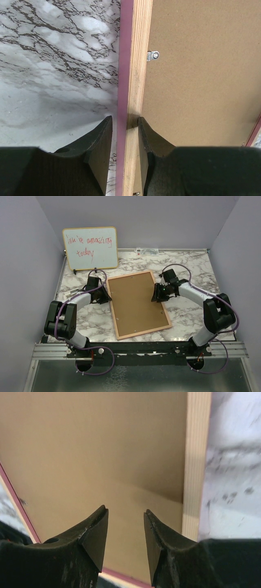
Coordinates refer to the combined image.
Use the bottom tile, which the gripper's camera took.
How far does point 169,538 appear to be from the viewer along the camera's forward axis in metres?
0.08

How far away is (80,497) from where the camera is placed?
0.23m

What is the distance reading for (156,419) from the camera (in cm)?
14.4

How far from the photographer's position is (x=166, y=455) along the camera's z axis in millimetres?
155

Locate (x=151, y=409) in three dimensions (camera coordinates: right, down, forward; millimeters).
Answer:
(18, -72, 141)

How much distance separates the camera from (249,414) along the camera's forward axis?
115 mm

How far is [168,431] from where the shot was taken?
0.14 metres

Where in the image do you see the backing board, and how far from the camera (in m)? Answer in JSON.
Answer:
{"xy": [102, 445], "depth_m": 0.177}

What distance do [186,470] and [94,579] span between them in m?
0.12

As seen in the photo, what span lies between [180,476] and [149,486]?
3.7 cm

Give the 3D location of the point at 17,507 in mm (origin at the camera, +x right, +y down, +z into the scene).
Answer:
(-229, 34, 317)

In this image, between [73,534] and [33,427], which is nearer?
[73,534]

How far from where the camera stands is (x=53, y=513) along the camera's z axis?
0.28 m

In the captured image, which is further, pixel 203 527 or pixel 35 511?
pixel 35 511

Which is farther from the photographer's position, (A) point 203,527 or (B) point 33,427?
(B) point 33,427

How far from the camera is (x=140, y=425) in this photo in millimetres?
152

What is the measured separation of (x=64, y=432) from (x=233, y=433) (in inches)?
6.90

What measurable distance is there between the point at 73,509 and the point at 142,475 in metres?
0.14
